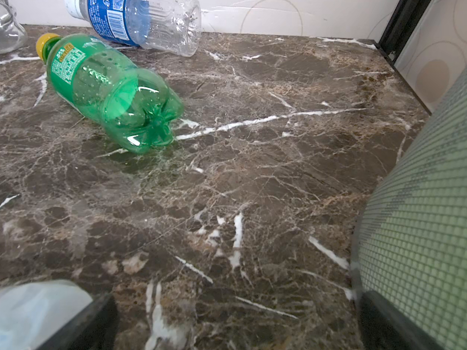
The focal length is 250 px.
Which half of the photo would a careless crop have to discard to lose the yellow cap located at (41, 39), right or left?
left
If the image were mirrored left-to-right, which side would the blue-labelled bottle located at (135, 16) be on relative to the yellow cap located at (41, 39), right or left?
left
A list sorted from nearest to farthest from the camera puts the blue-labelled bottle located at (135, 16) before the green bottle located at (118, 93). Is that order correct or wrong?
wrong
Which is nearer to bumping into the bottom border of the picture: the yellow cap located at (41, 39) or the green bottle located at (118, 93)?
the green bottle
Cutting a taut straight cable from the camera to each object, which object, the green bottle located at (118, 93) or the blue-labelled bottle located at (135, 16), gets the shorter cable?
the green bottle
